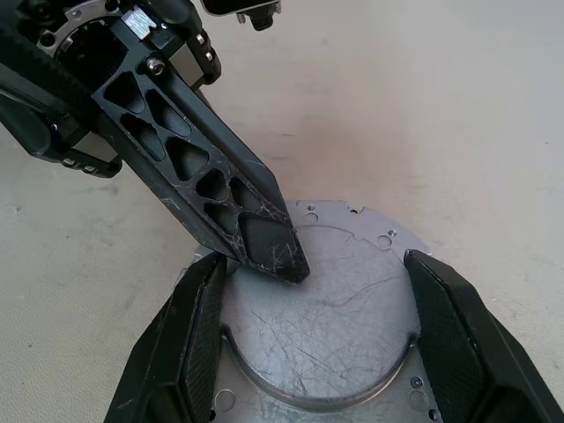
Q1. Depth reading at point (512, 255) in cm? Number only.
A1. 13.0

Q2. How far away does the lid seen at (326, 308) sit from the point where this was shot in cm? Number only.
A2. 9.5

Q3. What's the camera's distance to point (261, 275) in cm? Number only.
A3. 10.1

Q4. How much more distant from the viewpoint is point (428, 205) than point (103, 347) in cm? Number only.
A4. 2.7

Q5. distance camera point (241, 271)
In cm, please. Number only.
A5. 10.2

Q6. Is it point (17, 199) or point (216, 349) that's closer to the camera?
A6. point (216, 349)

